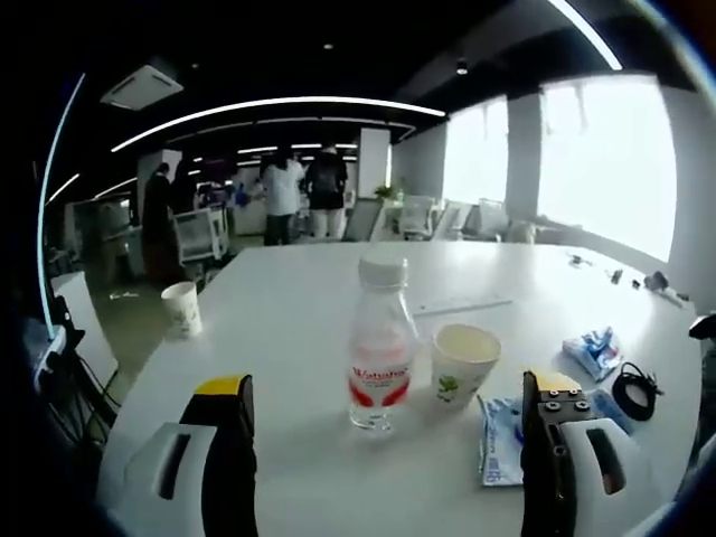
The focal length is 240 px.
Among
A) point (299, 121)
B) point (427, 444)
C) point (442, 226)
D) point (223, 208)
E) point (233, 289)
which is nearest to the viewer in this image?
point (427, 444)

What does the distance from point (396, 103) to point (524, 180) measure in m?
2.462

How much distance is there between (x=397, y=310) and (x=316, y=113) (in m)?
5.318

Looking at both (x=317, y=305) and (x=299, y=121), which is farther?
(x=299, y=121)

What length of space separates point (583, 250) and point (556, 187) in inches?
45.19

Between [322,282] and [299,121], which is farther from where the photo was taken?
[299,121]

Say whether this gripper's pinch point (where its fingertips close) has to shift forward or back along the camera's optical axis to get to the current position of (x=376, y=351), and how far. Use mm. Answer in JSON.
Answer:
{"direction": "forward", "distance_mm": 26}

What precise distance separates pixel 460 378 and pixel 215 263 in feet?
8.677

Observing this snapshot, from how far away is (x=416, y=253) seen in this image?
85.7cm

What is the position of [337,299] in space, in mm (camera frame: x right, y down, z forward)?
(-90, 48, 484)

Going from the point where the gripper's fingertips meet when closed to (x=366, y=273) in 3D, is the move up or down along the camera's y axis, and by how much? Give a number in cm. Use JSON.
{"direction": "up", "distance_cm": 5.2}

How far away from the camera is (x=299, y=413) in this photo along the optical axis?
217mm

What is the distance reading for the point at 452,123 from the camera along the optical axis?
370.0 centimetres

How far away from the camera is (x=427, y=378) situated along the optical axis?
0.921 ft

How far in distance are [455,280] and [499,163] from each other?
314.6cm

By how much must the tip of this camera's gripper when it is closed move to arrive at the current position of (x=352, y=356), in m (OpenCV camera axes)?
(-0.017, 0.005, 0.033)

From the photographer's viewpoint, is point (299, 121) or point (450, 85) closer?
point (450, 85)

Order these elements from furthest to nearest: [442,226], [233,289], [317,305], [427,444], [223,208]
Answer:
1. [223,208]
2. [442,226]
3. [233,289]
4. [317,305]
5. [427,444]

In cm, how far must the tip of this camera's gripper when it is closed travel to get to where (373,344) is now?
2.6

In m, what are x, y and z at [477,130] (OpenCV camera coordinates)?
(1.579, -2.390, 3.130)

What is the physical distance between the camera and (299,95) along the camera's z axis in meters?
3.085

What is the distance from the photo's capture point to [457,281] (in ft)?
1.994

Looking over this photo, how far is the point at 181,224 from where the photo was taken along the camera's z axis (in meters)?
1.734

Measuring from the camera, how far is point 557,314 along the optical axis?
1.417 ft

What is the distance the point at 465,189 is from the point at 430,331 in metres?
3.882

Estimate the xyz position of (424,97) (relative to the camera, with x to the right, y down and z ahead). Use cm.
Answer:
(77.9, -317.9, 331.1)

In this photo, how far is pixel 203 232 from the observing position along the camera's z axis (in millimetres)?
1879
